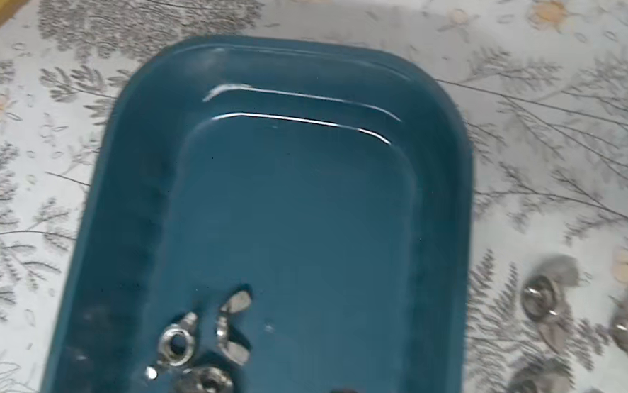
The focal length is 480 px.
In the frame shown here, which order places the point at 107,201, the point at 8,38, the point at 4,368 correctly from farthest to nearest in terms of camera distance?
the point at 8,38, the point at 4,368, the point at 107,201

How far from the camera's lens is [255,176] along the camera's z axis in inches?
10.63

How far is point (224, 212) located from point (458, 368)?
14.0 centimetres

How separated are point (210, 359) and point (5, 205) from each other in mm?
156

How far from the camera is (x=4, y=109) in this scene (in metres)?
0.289

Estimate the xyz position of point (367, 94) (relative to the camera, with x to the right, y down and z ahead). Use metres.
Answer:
(0.026, -0.049, 0.241)

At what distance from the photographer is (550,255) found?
0.257m

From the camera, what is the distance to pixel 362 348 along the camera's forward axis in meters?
0.254

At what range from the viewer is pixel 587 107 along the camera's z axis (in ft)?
0.876

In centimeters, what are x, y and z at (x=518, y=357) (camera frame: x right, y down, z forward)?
(9.8, 7.1, 25.2)

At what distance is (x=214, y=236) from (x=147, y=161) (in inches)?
2.11

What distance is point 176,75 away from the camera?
0.774ft

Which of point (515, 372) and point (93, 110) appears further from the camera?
point (93, 110)

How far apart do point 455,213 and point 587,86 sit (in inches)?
4.95

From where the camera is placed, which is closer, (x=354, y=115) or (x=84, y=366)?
(x=84, y=366)

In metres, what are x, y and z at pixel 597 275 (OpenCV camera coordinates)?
(0.138, 0.034, 0.254)

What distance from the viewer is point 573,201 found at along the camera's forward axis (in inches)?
10.25

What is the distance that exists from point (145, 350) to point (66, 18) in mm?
205

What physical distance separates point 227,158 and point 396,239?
103 millimetres

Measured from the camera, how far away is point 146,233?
0.837 feet

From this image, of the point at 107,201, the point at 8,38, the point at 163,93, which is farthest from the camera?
the point at 8,38

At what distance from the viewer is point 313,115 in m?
0.274

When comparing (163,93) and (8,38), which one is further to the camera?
(8,38)
